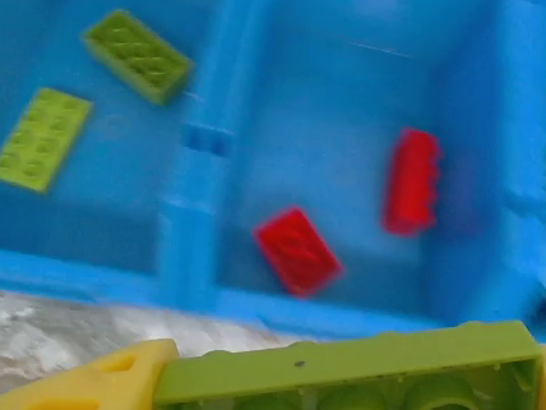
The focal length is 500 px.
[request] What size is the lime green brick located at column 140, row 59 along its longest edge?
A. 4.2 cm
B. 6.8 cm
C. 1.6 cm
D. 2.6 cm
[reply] B
